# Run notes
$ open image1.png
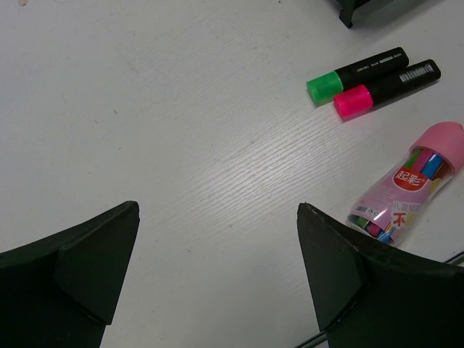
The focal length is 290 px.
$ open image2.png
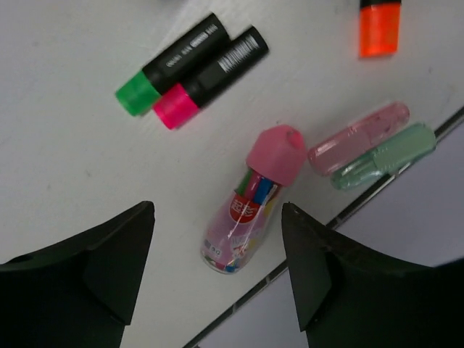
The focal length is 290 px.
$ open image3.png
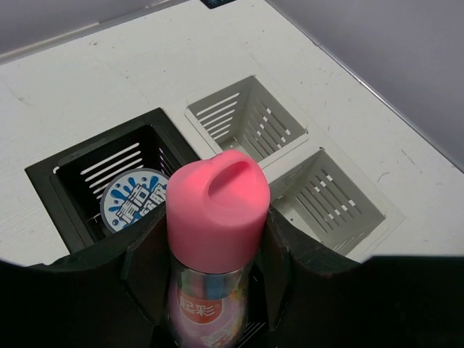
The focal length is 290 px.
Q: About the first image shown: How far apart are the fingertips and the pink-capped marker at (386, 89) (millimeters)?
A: 245
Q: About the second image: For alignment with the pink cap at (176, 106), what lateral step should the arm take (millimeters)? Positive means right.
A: -37
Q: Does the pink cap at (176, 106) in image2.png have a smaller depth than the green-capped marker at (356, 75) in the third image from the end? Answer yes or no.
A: Yes.
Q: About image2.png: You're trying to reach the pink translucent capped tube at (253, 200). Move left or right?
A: right
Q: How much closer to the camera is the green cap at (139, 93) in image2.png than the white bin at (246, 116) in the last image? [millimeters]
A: 72
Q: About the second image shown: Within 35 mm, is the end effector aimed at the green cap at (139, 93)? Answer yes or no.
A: No.
